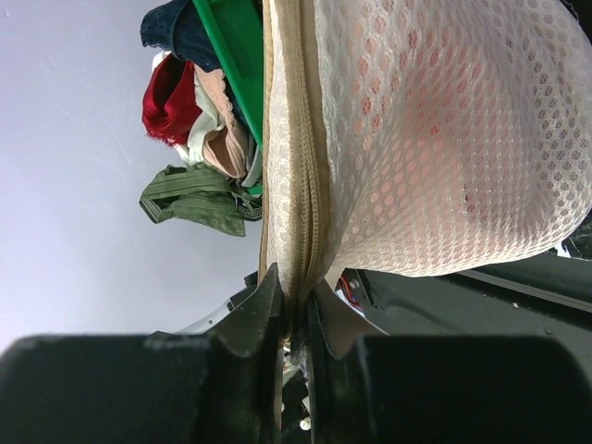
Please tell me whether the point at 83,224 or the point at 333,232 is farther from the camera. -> the point at 83,224
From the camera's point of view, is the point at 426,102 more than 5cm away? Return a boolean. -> true
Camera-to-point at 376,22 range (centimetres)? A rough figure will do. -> 10cm
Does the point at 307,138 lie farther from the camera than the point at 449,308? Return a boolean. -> false
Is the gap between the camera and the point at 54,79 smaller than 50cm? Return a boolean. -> false
